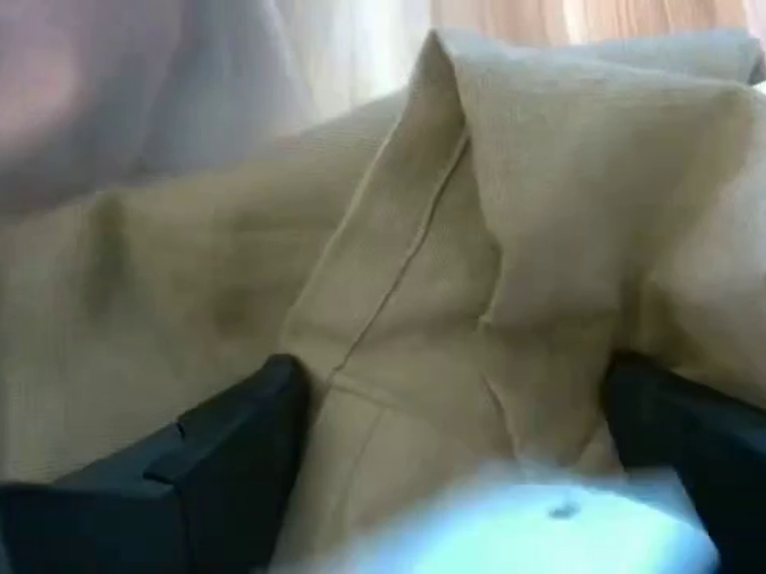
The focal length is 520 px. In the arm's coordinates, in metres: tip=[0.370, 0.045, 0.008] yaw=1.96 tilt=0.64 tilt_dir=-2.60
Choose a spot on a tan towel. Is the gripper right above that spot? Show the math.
Tan towel: at (532, 287)
Spot straight below the gripper: (454, 381)
Error right in the image ≈ 0.015 m
Error up in the image ≈ 0.015 m
Image right, in the arm's axes = (cos(yaw), sin(yaw)) = (cos(1.96), sin(1.96)) = (-0.379, 0.925)
Image up, in the arm's axes = (-sin(yaw), cos(yaw)) = (-0.925, -0.379)
Move = error right · image right + error up · image up = 0.015 · (-0.379, 0.925) + 0.015 · (-0.925, -0.379) = (-0.020, 0.008) m
New position = tip + move = (0.370, 0.045) + (-0.020, 0.008) = (0.350, 0.053) m
Length of the move = √((-0.020)² + 0.008²) = 0.022 m
Lined up (within 0.02 m)? 0.022 ≥ 0.02, so no
